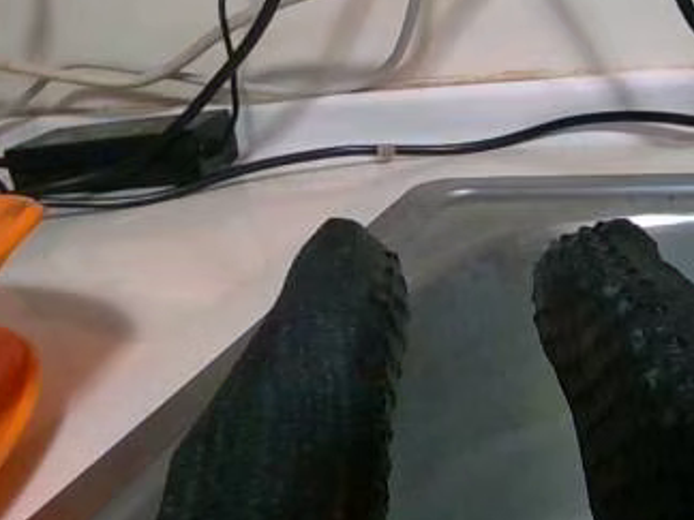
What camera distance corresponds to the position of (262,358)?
0.07 metres

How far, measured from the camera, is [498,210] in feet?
1.24

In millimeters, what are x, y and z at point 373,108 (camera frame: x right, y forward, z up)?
(17, 504, 92)

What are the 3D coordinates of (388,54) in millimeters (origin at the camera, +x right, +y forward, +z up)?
(25, 494, 122)

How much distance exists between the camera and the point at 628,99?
0.43 meters

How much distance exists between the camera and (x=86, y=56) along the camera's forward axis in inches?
23.01

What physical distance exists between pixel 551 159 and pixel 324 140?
14.9cm

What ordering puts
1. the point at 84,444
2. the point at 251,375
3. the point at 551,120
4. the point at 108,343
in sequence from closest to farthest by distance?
the point at 251,375, the point at 84,444, the point at 108,343, the point at 551,120

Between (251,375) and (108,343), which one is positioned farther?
(108,343)

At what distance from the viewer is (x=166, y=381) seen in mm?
290

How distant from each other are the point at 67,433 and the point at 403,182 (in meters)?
0.23

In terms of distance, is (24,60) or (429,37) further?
(24,60)

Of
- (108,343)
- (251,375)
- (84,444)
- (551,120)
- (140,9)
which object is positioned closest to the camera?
(251,375)

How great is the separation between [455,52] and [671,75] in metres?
0.12

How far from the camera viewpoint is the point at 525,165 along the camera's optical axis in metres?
0.43

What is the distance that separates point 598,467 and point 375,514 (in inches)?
1.12

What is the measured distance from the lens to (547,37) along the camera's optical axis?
17.79 inches

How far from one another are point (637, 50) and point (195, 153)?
0.26 m

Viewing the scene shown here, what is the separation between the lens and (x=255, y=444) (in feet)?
0.21

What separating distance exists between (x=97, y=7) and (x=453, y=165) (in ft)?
0.90

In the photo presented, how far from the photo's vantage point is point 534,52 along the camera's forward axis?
45.9cm

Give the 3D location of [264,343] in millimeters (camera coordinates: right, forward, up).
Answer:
(-7, 76, -7)

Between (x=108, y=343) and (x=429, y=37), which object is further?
(x=429, y=37)
